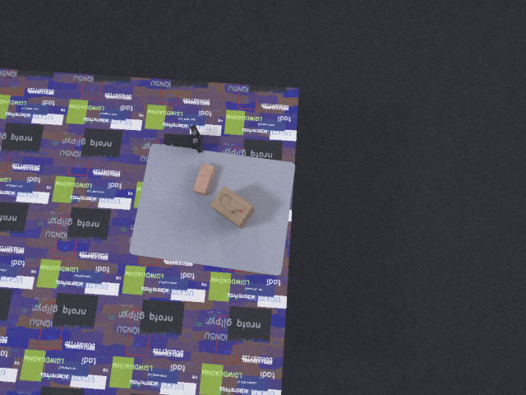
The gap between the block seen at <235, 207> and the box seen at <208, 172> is 35 mm.
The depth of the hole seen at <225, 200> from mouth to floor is 3 mm.
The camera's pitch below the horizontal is 80 deg.
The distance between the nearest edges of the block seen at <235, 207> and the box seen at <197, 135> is 107 mm.
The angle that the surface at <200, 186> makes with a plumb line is 90 deg.
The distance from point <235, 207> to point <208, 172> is 117 mm.
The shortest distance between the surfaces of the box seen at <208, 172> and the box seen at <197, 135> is 30 mm.
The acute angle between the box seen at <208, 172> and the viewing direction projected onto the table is 18 deg.
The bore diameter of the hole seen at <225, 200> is 24 mm.
